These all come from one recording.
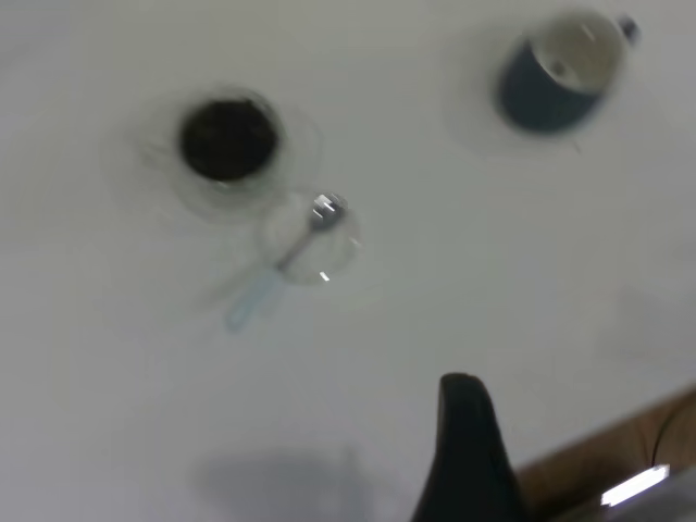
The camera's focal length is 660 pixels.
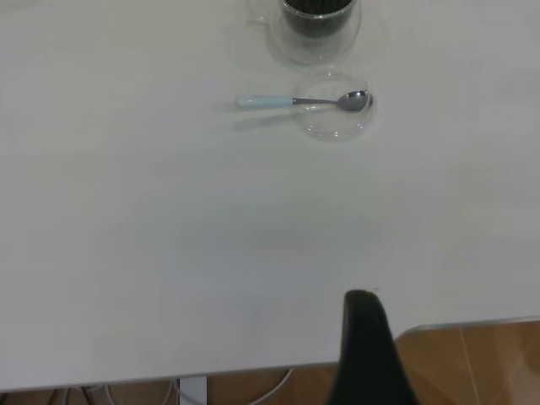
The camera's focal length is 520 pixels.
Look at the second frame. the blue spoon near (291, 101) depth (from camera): 56 cm
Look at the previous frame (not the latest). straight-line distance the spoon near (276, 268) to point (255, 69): 20 cm
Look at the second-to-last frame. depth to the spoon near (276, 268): 58 cm
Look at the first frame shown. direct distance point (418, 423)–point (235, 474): 15 cm
